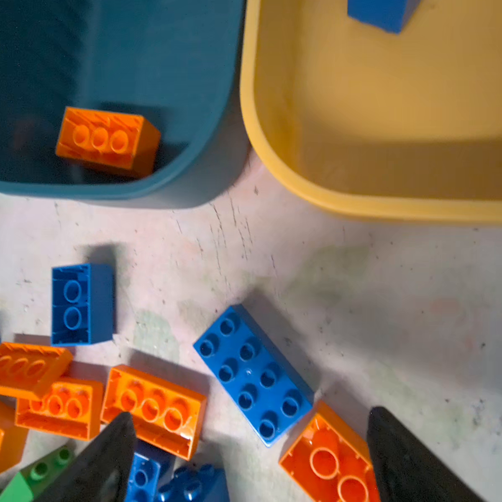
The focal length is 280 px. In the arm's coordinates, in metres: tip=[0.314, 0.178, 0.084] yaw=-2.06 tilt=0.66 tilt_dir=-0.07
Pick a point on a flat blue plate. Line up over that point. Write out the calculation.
Flat blue plate: at (253, 373)
Spot straight below the gripper: (276, 380)
Offset right in the image ≈ -0.012 m
Offset up in the image ≈ 0.001 m
Image right, in the arm's axes = (cos(yaw), sin(yaw)) = (cos(-2.06), sin(-2.06)) = (-0.470, -0.883)
Image up, in the arm's axes = (-sin(yaw), cos(yaw)) = (0.883, -0.470)
Move = offset right × image right + offset up × image up = -0.012 × (-0.470, -0.883) + 0.001 × (0.883, -0.470) = (0.007, 0.010) m
Target = tip + move = (0.314, 0.178) + (0.007, 0.010) = (0.321, 0.188) m
Distance to move = √(0.007² + 0.010²) = 0.012 m
Lined up before moving (within 0.02 m)? 0.012 < 0.02, so yes
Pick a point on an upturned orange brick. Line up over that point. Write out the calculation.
Upturned orange brick: at (326, 460)
Spot straight below the gripper: (276, 380)
Offset right in the image ≈ 0.024 m
Offset up in the image ≈ -0.034 m
Image right, in the arm's axes = (cos(yaw), sin(yaw)) = (cos(-2.06), sin(-2.06)) = (-0.470, -0.883)
Image up, in the arm's axes = (-sin(yaw), cos(yaw)) = (0.883, -0.470)
Move = offset right × image right + offset up × image up = 0.024 × (-0.470, -0.883) + (-0.034) × (0.883, -0.470) = (-0.041, -0.005) m
Target = tip + move = (0.314, 0.178) + (-0.041, -0.005) = (0.273, 0.173) m
Distance to move = √((-0.041)² + (-0.005)²) = 0.041 m
Lined up before moving (within 0.02 m)? 0.041 ≥ 0.02, so no
